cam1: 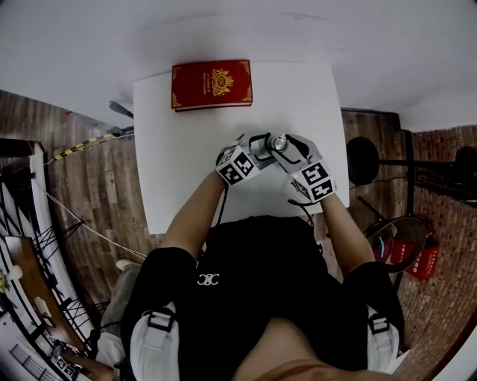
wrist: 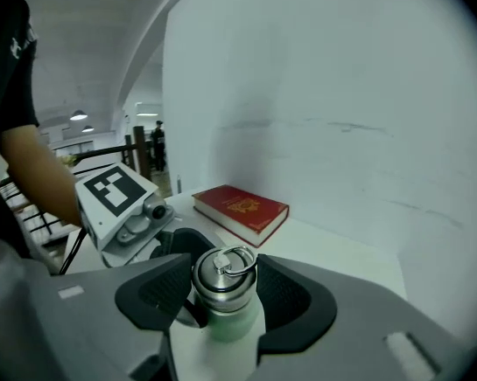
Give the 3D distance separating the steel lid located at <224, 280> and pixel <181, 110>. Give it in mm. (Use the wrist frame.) 795 millimeters
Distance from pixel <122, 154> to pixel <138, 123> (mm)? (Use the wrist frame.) 2710 millimeters
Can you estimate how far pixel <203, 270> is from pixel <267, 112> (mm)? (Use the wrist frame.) 420 millimeters
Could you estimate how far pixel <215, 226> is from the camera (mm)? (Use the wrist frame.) 356 millimeters
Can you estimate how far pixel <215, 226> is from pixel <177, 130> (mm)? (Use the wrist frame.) 635 millimeters
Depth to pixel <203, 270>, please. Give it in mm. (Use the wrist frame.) 88 millimeters
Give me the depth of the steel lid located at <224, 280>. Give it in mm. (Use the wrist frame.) 87 millimeters
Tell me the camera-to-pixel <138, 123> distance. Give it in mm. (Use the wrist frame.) 3406 millimeters
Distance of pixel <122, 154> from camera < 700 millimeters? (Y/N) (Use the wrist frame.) N
